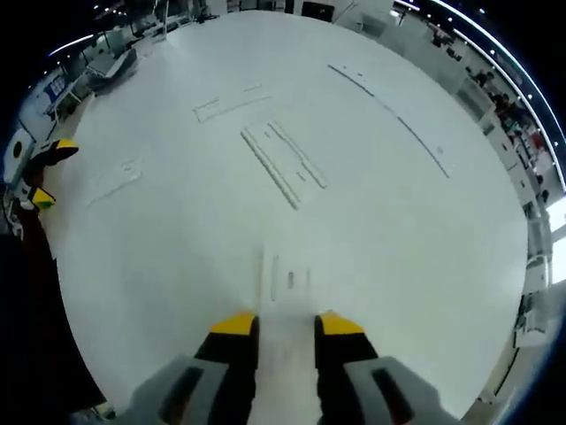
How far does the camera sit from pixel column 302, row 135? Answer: 18.4 centimeters
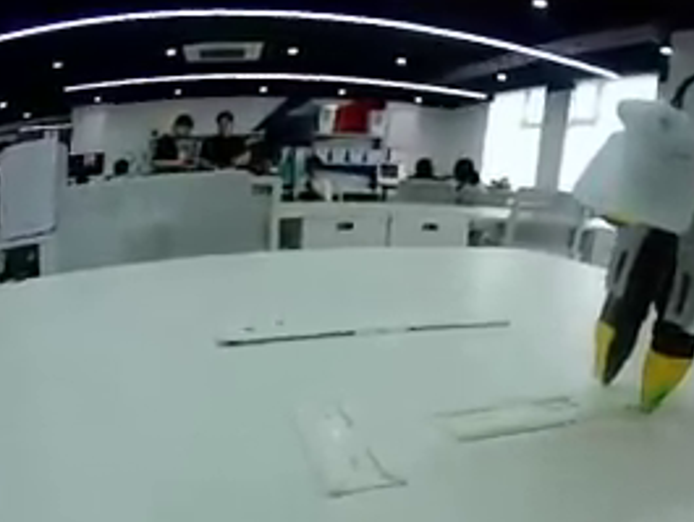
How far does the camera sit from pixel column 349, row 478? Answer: 26.1 centimeters
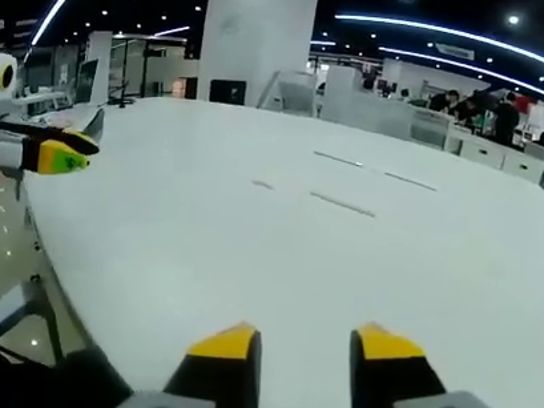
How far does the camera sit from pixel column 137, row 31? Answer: 505.9 centimeters
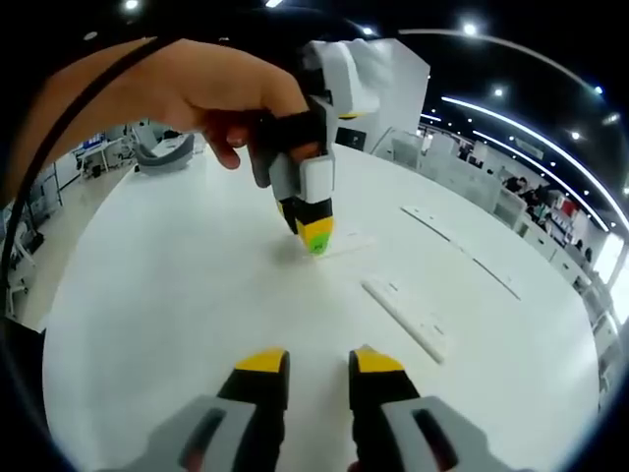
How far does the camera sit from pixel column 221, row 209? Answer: 27.8 centimeters
